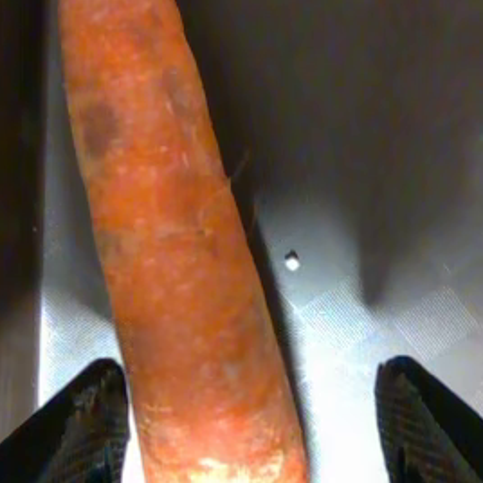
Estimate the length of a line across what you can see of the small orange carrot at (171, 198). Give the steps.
Real span ≈ 2.1 cm
Edge pixels: (90, 215), (232, 186)
Apparent span = √((232 - 90)² + (215 - 186)²) = 145 px
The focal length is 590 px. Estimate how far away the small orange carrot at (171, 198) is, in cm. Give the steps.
Distance from the camera = focal length × real span / apparent span = 590 × 2.1 / 145 = 8.5 cm
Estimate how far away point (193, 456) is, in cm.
8.5
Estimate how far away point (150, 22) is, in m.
0.078
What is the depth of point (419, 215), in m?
0.104
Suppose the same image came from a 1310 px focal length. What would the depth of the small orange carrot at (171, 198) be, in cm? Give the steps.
Distance from the camera = focal length × real span / apparent span = 1310 × 2.1 / 145 = 19.0 cm
